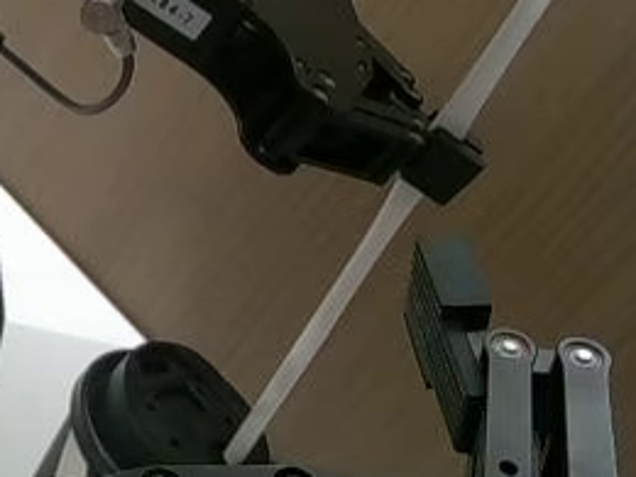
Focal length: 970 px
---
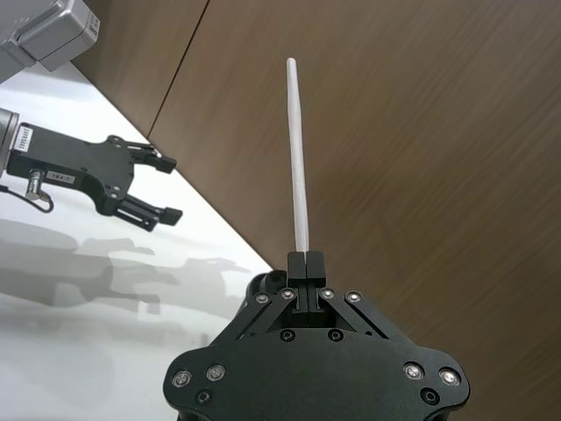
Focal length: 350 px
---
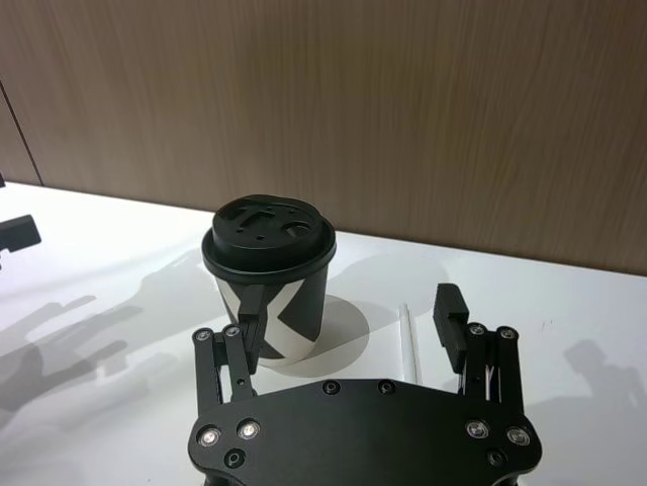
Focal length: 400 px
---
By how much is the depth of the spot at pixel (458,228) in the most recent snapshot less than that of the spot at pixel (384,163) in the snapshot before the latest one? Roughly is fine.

7 centimeters

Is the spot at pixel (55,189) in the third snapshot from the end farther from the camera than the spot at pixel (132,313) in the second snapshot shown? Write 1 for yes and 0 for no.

1

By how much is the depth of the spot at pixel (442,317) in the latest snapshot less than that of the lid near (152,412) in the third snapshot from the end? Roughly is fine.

21 centimeters

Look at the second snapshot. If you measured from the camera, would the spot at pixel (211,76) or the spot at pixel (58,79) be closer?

the spot at pixel (211,76)

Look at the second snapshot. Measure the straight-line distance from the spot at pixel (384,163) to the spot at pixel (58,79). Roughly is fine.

approximately 74 centimeters

